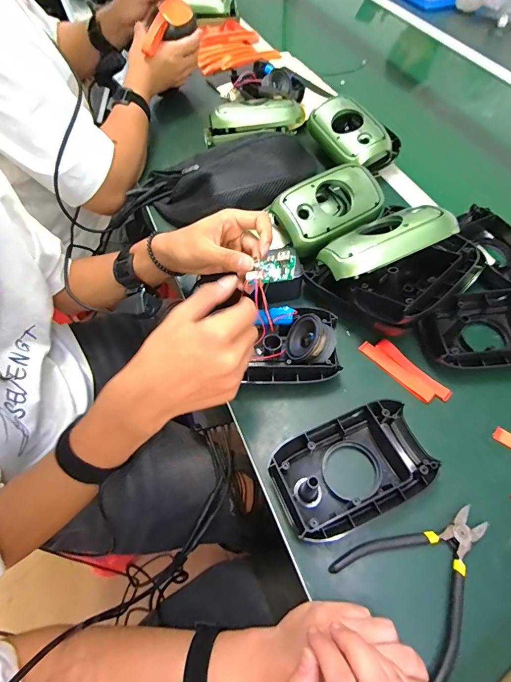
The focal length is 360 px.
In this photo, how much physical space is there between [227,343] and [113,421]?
11.8 centimetres

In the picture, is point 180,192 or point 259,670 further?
point 180,192

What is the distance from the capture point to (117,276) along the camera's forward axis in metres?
0.49

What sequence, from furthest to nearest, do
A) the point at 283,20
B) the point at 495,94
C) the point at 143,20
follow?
the point at 283,20 > the point at 495,94 > the point at 143,20

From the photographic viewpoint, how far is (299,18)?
1.43m

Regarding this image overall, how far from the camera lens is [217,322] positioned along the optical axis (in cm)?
29.9

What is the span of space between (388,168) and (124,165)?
45.0 cm

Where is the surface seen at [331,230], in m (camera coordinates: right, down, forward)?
(0.102, -0.147, 0.488)

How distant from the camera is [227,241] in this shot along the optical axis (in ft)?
1.39

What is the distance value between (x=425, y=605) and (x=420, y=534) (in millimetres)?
56

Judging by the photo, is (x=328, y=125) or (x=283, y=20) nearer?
(x=328, y=125)

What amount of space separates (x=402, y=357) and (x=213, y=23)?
3.140 ft

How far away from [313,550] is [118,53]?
96.0 centimetres

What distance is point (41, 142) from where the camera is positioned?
54.7 centimetres

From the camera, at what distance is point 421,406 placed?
1.380 feet

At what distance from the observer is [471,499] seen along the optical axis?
1.191ft

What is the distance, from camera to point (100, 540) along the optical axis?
0.52 m

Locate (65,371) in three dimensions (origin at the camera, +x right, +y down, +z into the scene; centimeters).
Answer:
(-30.7, 4.9, 58.9)

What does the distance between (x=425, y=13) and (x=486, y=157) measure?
431mm

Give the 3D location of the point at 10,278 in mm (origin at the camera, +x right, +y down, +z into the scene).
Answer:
(-326, -83, 485)

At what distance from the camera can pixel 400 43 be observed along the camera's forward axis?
4.712 feet

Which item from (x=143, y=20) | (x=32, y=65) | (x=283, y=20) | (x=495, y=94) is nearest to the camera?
(x=32, y=65)

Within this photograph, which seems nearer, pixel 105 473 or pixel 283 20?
pixel 105 473
